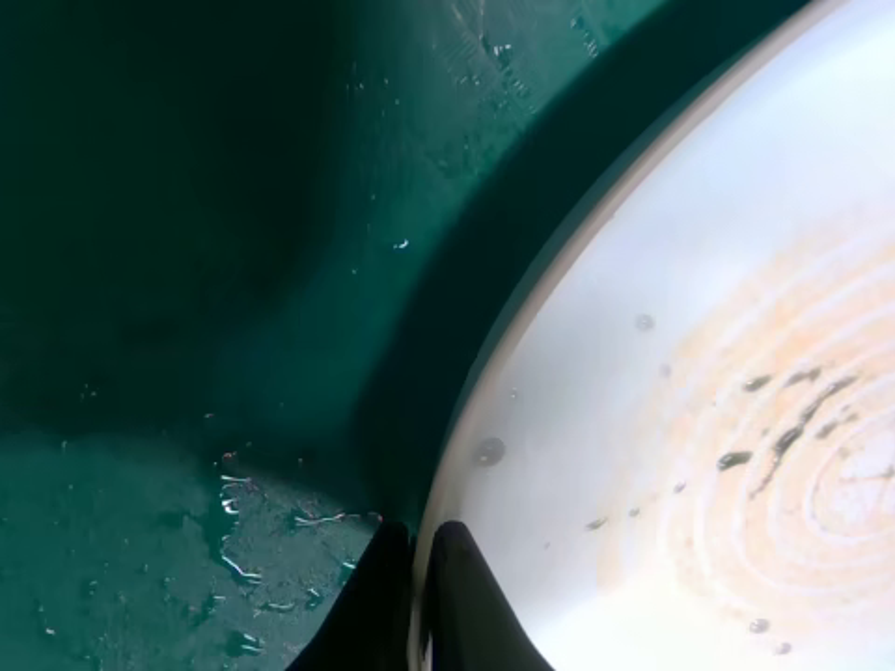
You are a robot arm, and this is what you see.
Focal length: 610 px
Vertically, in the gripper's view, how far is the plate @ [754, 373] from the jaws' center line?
up 2.5 centimetres
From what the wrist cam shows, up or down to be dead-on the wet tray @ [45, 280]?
up
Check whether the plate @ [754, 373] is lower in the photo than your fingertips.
no
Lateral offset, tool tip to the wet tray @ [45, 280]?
left 4.5 centimetres
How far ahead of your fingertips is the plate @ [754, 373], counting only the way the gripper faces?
1.2 centimetres
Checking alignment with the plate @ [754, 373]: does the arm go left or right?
right
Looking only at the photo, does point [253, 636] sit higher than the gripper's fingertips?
no
